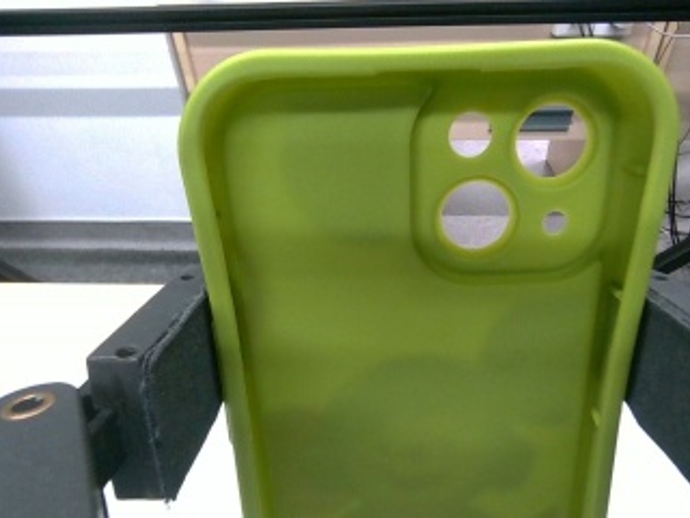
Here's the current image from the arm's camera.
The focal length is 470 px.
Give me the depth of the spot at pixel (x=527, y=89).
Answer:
Roughly 6.7 centimetres
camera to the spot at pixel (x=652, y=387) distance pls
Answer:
Roughly 7.4 centimetres
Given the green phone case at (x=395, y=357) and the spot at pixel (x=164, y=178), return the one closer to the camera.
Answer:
The green phone case at (x=395, y=357)
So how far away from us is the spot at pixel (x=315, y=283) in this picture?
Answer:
Roughly 8.1 centimetres
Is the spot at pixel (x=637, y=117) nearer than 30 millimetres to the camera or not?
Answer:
No
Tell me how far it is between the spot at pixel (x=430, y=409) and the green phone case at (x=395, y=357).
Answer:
Roughly 1.3 centimetres
